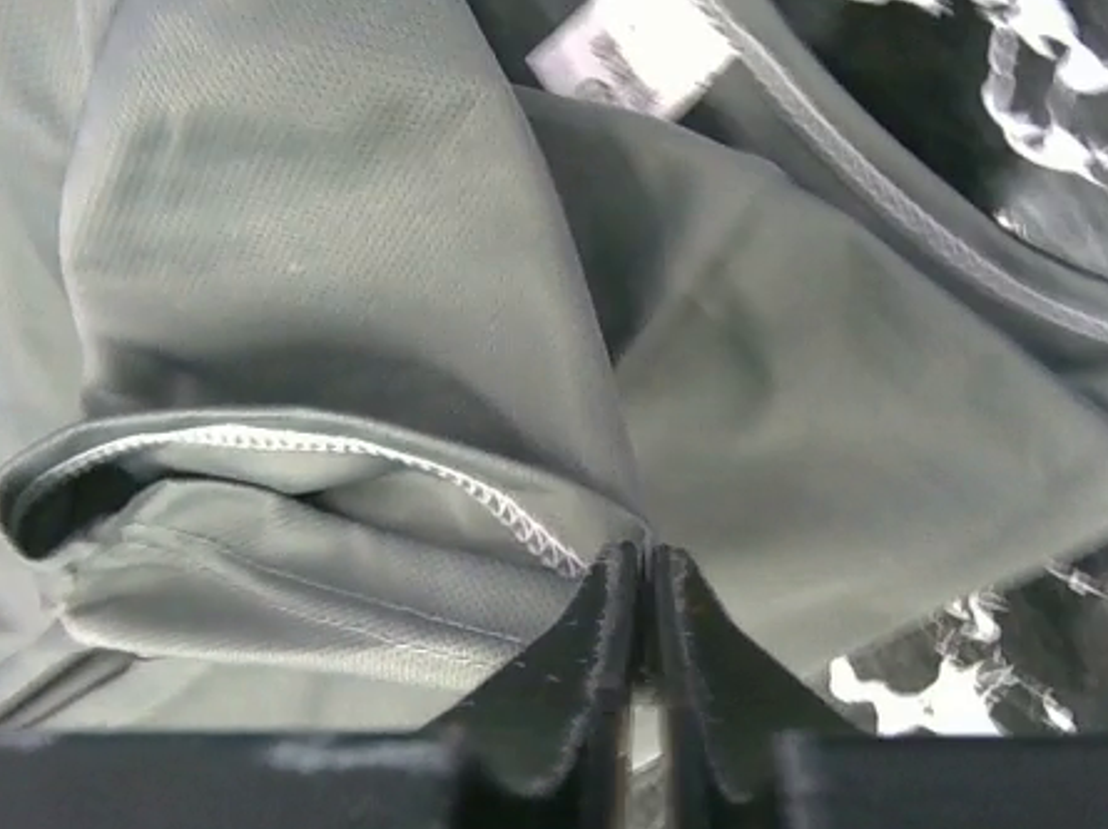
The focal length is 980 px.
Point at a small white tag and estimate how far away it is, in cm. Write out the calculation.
Pixel: (636, 48)
Edge pixels: (585, 3), (684, 111)
Span in the image = √((684 − 585)² + (111 − 3)²) = 147 px
True span ≈ 2.5 cm
Distance from the camera = focal length × true span ÷ span in the image = 980 × 2.5 ÷ 147 = 16.7 cm
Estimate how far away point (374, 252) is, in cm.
16.7
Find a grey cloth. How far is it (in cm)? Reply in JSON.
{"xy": [282, 339], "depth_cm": 17.8}
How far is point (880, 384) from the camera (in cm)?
17.4
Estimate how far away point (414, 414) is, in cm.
17.4
